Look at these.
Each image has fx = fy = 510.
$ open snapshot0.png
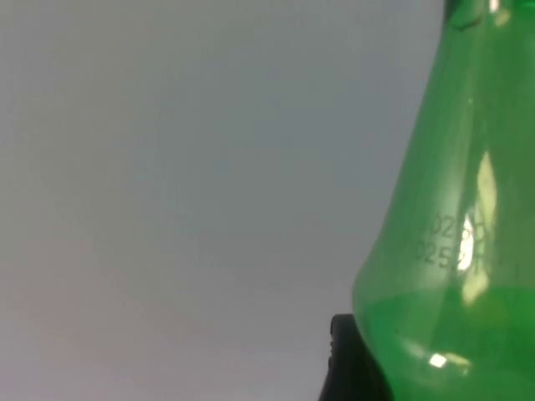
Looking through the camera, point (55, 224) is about 28.9 centimetres away.
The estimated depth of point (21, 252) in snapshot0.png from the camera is 28.9 centimetres.
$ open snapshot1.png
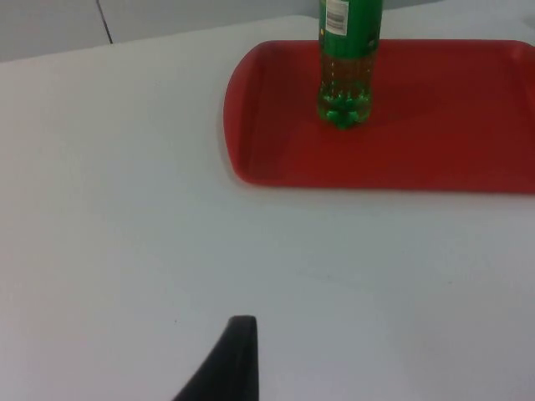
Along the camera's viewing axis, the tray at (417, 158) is 54.2 centimetres out.
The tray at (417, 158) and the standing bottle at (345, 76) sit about 11.4 centimetres from each other.
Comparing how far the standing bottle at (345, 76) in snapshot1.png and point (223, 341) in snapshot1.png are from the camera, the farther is the standing bottle at (345, 76) in snapshot1.png.
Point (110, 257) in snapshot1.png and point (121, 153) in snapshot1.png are 14.1 centimetres apart.
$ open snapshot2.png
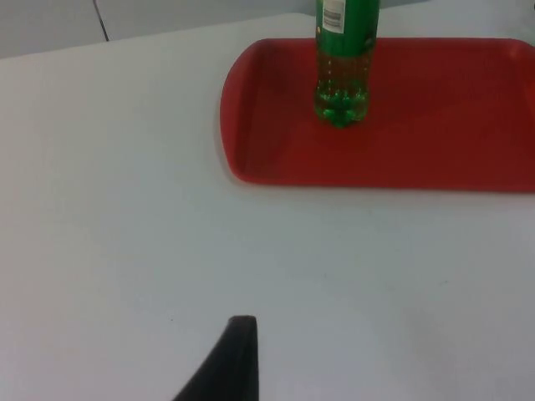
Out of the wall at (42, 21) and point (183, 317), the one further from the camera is the wall at (42, 21).
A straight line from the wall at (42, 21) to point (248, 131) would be 33.5 centimetres long.
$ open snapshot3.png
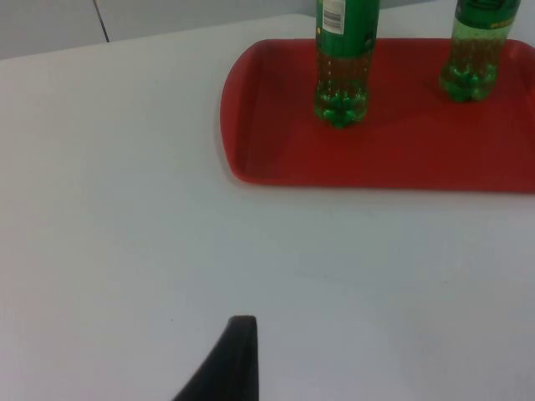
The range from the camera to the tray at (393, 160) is 54.2 centimetres.
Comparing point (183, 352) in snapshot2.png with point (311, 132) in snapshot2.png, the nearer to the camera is point (183, 352) in snapshot2.png.
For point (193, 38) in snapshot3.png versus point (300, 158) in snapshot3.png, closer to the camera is point (300, 158) in snapshot3.png.
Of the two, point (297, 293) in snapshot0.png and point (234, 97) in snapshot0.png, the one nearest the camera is point (234, 97) in snapshot0.png.
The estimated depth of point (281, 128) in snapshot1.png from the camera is 58.3 centimetres.
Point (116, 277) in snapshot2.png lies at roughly 46.6 centimetres from the camera.
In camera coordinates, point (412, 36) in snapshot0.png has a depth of 30.9 centimetres.
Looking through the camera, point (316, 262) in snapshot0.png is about 33.5 centimetres away.
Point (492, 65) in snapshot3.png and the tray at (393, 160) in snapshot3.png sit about 15.8 centimetres from each other.
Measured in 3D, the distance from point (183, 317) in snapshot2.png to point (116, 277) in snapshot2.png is 7.7 centimetres.
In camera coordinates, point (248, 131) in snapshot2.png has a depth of 57.3 centimetres.
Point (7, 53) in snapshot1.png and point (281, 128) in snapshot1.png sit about 40.4 centimetres from each other.
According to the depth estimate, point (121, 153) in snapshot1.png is 57.3 centimetres from the camera.
